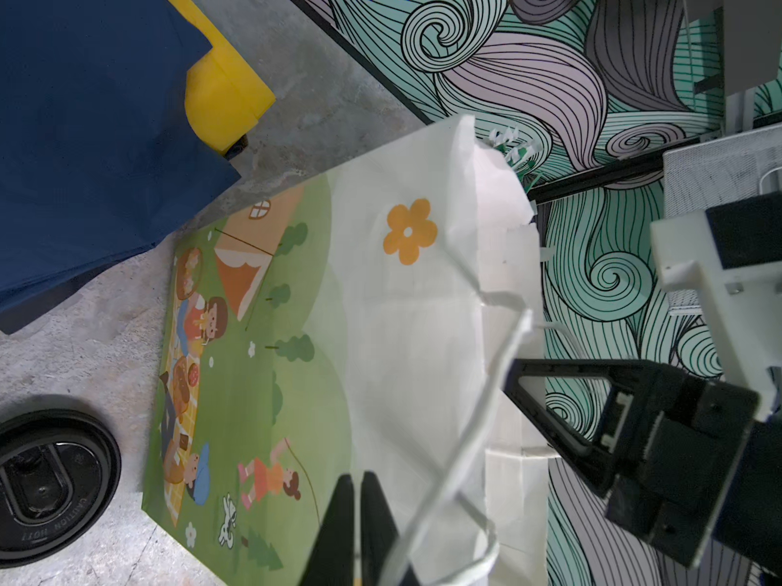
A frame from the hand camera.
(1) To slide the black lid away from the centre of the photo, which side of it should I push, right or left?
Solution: Right
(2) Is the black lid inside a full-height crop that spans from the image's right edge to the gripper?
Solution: No
